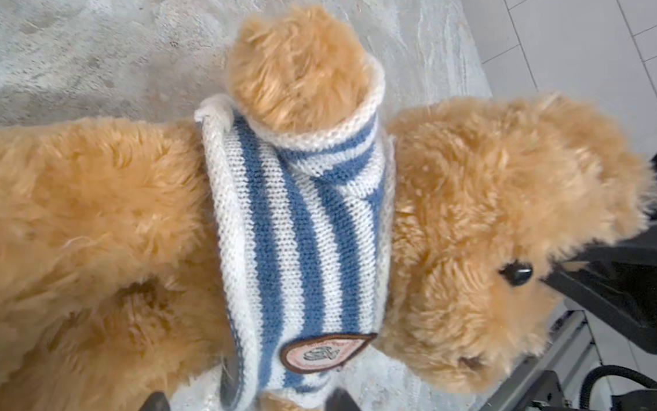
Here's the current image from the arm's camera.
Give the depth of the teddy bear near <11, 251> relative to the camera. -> 0.082 m
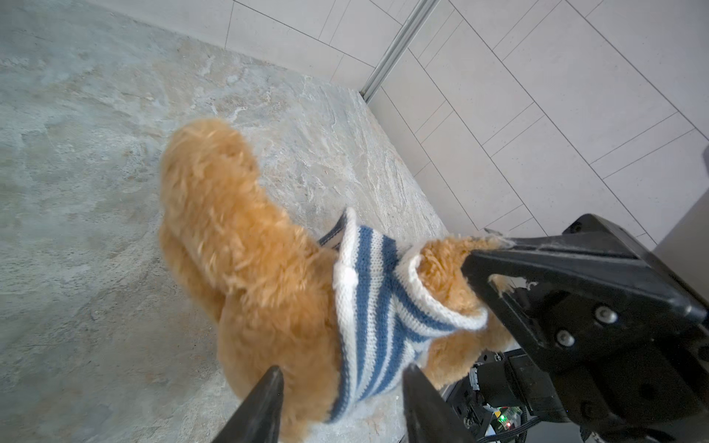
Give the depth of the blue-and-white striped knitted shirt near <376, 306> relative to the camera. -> 0.126 m
